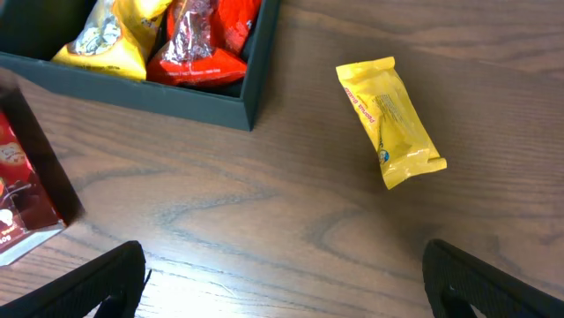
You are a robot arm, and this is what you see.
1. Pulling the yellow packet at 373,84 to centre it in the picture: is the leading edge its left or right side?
left
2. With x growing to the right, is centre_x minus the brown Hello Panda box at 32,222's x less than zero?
no
